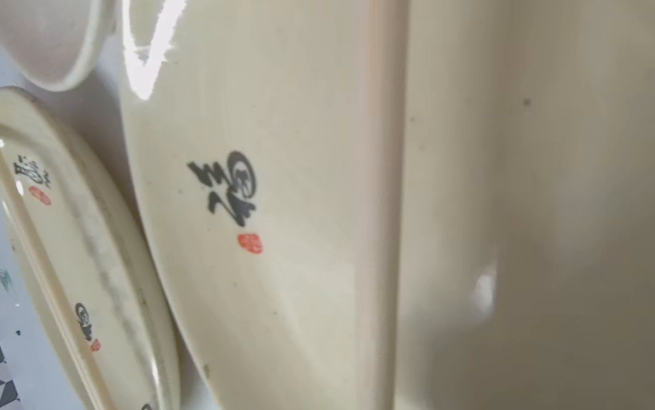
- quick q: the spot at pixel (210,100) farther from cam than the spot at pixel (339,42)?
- yes
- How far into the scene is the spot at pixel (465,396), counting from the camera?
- 0.091 m
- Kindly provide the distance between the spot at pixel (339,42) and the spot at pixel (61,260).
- 0.213 m
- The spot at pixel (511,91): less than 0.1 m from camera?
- yes
